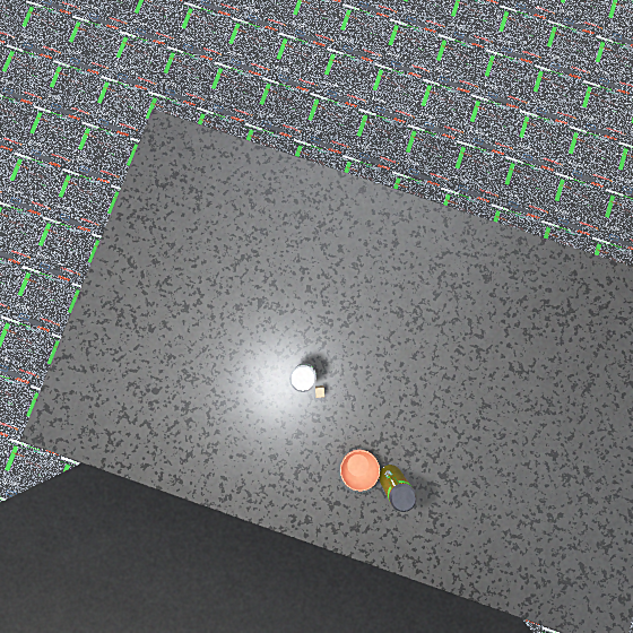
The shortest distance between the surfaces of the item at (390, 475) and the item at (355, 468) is 0.8 centimeters.
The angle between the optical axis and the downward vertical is 5°.
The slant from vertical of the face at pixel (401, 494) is 89°.
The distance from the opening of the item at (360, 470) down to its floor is 3.8 centimeters.
